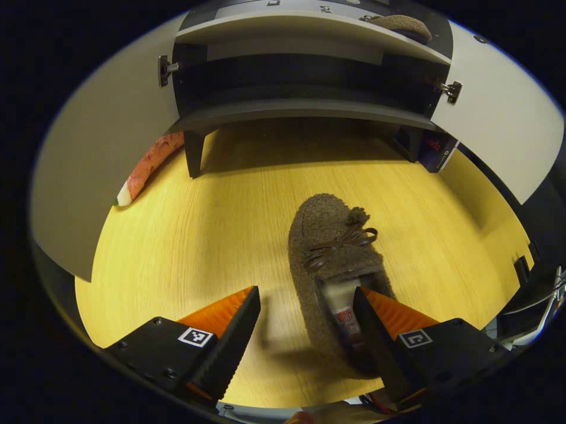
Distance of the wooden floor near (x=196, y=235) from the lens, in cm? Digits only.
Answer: 24.9
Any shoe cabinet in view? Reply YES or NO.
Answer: YES
